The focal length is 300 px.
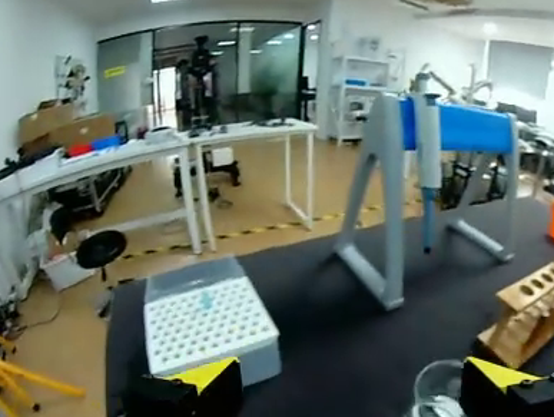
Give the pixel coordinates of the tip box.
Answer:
(209, 324)

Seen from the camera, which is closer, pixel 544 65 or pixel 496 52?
pixel 544 65

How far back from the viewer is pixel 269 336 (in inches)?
10.57

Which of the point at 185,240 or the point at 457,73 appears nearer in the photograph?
the point at 185,240

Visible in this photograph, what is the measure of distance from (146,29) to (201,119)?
11.164 feet

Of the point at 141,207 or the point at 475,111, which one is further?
the point at 141,207

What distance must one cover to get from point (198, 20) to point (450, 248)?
5828mm

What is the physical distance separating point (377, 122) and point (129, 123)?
5.816m

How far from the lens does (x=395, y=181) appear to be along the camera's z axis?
0.339 metres

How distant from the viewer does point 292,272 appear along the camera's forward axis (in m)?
0.466

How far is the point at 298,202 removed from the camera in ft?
8.754

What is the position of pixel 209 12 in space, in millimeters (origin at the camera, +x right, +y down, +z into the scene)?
(-1460, -3617, 4710)

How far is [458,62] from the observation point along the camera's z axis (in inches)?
190.12

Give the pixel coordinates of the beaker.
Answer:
[435, 416]

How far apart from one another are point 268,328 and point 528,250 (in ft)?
1.874

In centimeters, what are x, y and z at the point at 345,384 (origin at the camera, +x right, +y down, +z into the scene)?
(6.5, 18.4, 27.4)

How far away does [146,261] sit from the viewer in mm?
1947

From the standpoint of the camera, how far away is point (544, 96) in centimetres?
361.3

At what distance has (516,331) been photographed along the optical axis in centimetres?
28.0
